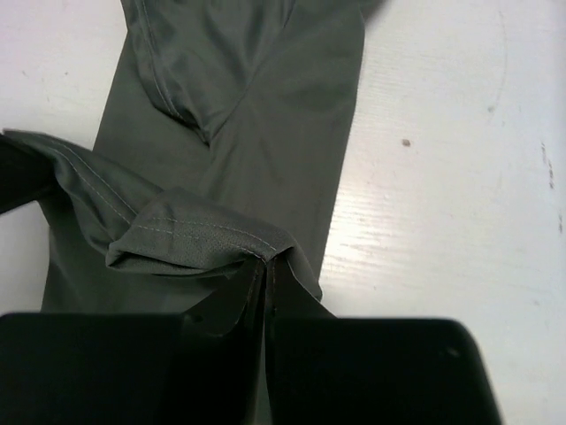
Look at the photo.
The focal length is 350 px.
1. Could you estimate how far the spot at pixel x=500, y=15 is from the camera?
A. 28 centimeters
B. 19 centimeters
A.
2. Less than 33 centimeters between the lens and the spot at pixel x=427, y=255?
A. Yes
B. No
A.
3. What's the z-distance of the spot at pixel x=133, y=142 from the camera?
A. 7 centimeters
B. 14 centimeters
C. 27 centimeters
C.
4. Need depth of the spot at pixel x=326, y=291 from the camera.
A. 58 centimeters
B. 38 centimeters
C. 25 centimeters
C.
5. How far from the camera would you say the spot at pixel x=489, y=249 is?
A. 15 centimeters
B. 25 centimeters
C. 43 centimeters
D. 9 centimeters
B.
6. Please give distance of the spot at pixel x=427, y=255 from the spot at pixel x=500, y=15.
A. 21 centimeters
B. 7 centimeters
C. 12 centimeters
A.
